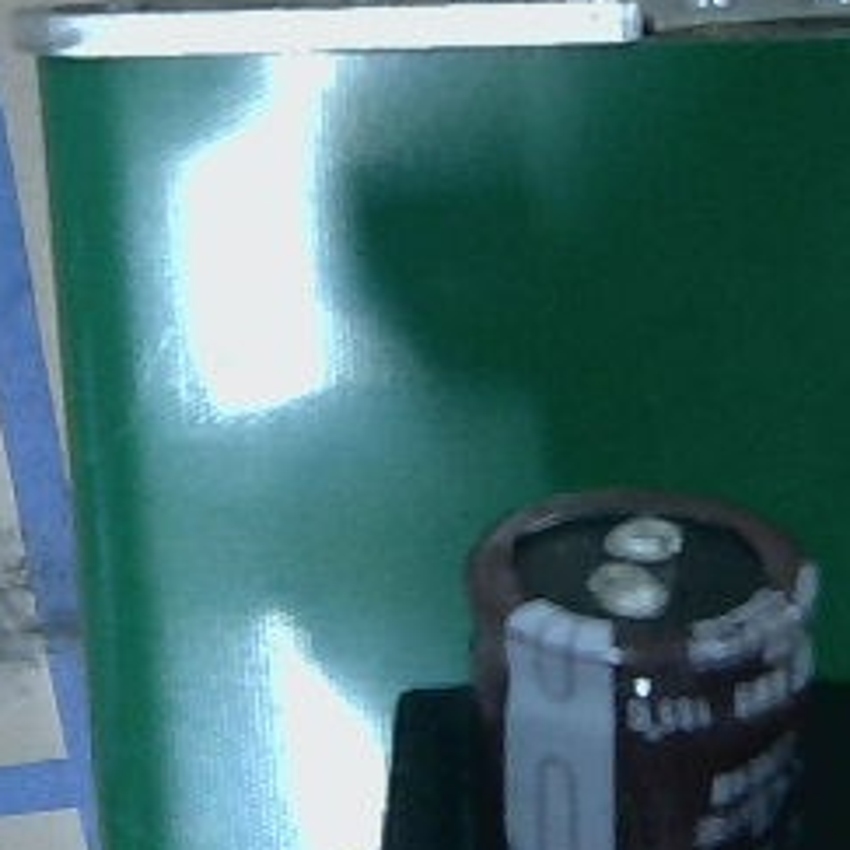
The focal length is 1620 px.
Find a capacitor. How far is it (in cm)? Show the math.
Position in the image: (641, 617)
Edges: (487, 764), (799, 764)
Size in pixels = 799 − 487 = 312 px
Real size ≈ 2.6 cm
Depth = focal length × real size / size in pixels = 1620 × 2.6 / 312 = 13.5 cm
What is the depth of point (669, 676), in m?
0.128
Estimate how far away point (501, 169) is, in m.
0.209
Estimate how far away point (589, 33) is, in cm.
20.3
